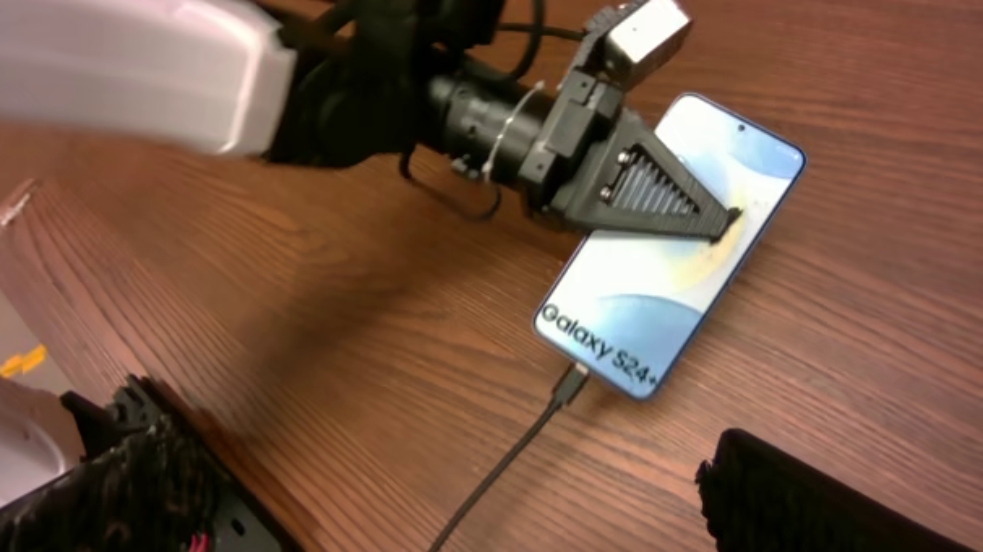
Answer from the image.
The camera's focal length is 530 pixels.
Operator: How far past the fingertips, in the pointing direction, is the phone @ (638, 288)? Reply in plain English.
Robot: The forward distance from the fingertips along the gripper's axis to the phone @ (638, 288) is 0.177 m.
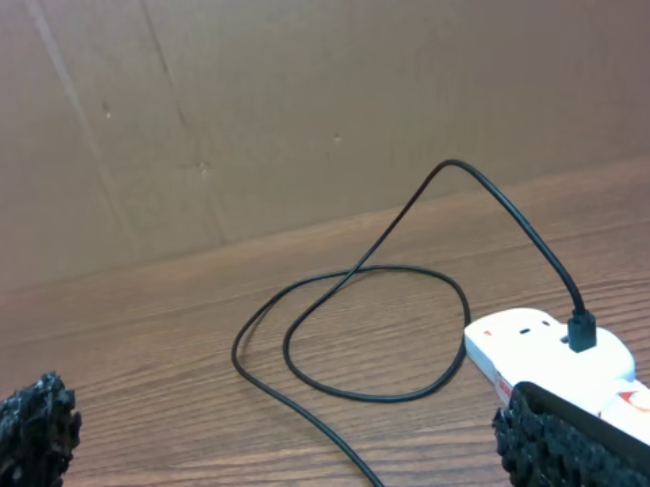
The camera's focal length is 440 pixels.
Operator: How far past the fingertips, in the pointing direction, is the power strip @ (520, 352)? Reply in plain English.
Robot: The forward distance from the fingertips along the gripper's axis to the power strip @ (520, 352) is 0.139 m.
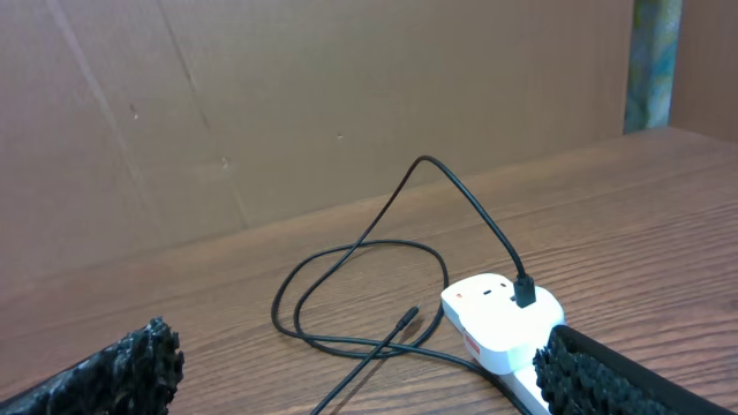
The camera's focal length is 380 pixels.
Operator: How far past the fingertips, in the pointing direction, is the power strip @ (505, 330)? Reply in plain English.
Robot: The forward distance from the fingertips along the gripper's axis to the power strip @ (505, 330) is 0.125 m.
